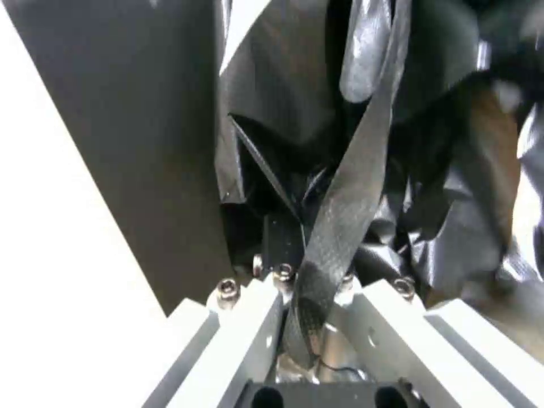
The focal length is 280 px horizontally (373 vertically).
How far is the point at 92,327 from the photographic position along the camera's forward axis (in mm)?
165

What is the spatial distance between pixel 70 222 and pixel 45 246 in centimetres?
1.4

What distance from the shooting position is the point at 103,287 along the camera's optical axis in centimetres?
16.1

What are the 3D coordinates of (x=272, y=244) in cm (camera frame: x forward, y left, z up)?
(12.1, -0.1, -1.3)

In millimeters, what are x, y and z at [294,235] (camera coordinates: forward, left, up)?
(124, -11, -10)

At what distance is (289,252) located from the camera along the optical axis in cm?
11.6

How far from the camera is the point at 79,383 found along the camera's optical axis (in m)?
0.177

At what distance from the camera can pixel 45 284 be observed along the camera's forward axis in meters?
0.149

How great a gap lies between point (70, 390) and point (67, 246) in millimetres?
79

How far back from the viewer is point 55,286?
15.1 centimetres

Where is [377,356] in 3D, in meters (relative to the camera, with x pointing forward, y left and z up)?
(0.080, -0.031, -0.033)

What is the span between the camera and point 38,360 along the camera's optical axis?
0.164 m

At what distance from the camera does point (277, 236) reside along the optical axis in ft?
0.407

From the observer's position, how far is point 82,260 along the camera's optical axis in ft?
0.500
